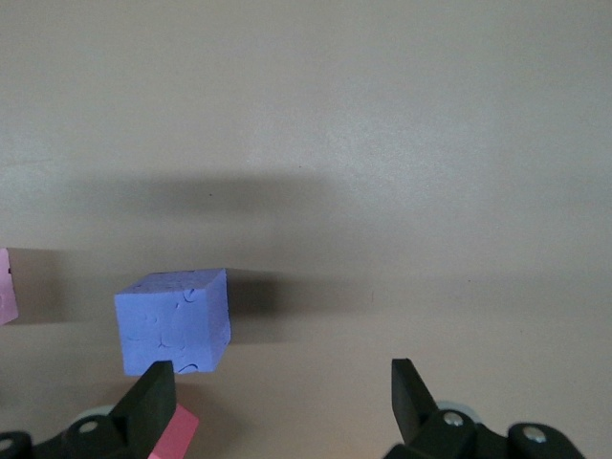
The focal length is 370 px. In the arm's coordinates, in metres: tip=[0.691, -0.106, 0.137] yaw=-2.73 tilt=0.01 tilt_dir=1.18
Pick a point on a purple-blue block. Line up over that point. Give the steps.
Purple-blue block: at (173, 315)
Spot straight below the gripper: (294, 282)
Error right in the picture ~ -0.079 m
Error up in the picture ~ -0.006 m
Picture right, in the arm's axes = (cos(yaw), sin(yaw)) = (cos(-2.73), sin(-2.73)) = (-0.916, -0.400)
Picture up, in the arm's axes = (-sin(yaw), cos(yaw)) = (0.400, -0.916)
Move = error right * picture right + error up * picture up = -0.079 * (-0.916, -0.400) + (-0.006) * (0.400, -0.916) = (0.070, 0.037) m
New position = tip + move = (0.691, -0.106) + (0.070, 0.037) = (0.761, -0.069) m
Distance to move = sqrt(0.070**2 + 0.037**2) = 0.079 m
Already lined up (within 0.02 m)? 0.079 >= 0.02, so no
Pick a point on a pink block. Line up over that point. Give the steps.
Pink block: at (173, 444)
Spot straight below the gripper: (294, 282)
Error right in the picture ~ -0.093 m
Error up in the picture ~ -0.115 m
Picture right, in the arm's axes = (cos(yaw), sin(yaw)) = (cos(-2.73), sin(-2.73)) = (-0.916, -0.400)
Picture up, in the arm's axes = (-sin(yaw), cos(yaw)) = (0.400, -0.916)
Move = error right * picture right + error up * picture up = -0.093 * (-0.916, -0.400) + (-0.115) * (0.400, -0.916) = (0.039, 0.143) m
New position = tip + move = (0.691, -0.106) + (0.039, 0.143) = (0.730, 0.037) m
Distance to move = sqrt(0.039**2 + 0.143**2) = 0.148 m
Already lined up (within 0.02 m)? 0.148 >= 0.02, so no
